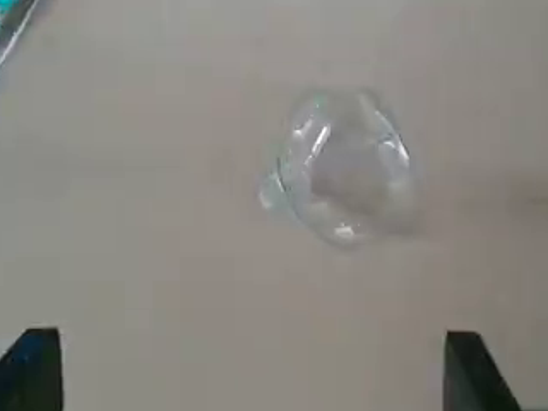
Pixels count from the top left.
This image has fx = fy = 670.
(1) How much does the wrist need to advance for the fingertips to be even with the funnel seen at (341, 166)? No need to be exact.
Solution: About 14 inches.
